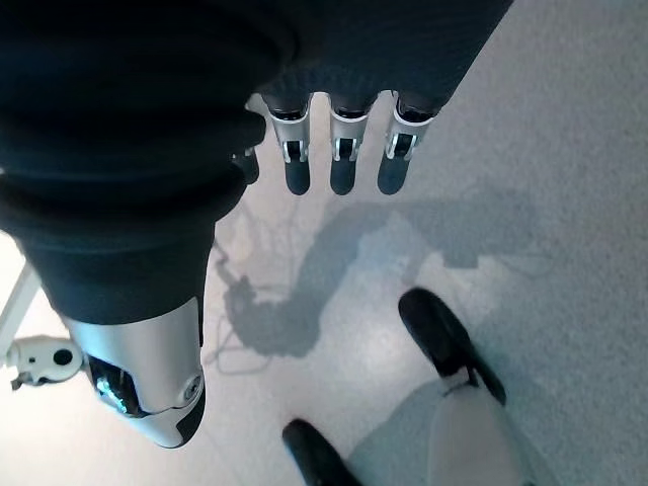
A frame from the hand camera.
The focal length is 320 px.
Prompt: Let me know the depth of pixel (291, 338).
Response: 60.9 centimetres

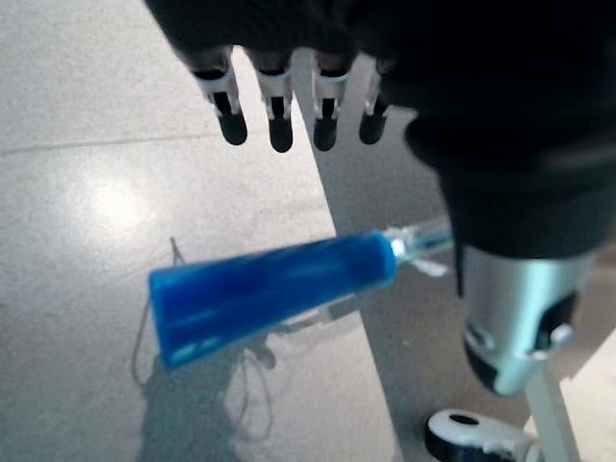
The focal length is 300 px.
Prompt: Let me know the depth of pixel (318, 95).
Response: 15.0 centimetres

